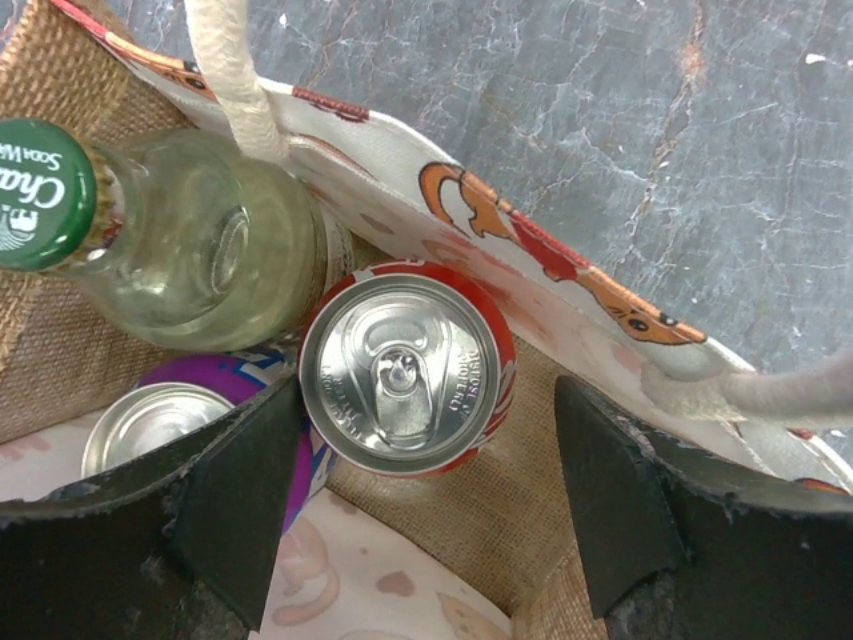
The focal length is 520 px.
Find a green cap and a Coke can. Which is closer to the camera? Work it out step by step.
Green cap: pixel (48, 183), depth ≈ 8.8 cm
Coke can: pixel (407, 359), depth ≈ 13.9 cm
Compare the depths: 8.8 < 13.9
Closer to the camera: green cap
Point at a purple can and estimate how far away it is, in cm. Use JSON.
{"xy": [237, 374], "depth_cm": 15.3}
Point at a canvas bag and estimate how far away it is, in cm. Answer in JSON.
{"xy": [377, 176], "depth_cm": 12.3}
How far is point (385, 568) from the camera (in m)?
0.22
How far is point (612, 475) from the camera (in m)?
0.10
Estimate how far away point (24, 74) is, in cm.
10.4
